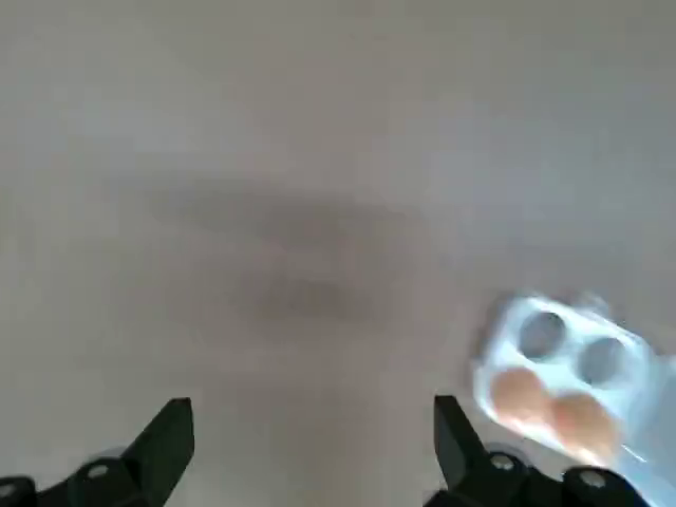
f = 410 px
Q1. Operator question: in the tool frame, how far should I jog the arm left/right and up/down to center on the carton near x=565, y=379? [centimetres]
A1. It's 18.0 centimetres right and 5.8 centimetres down.

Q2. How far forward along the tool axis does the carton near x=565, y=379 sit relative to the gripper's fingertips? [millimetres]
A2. Something like 149 millimetres.

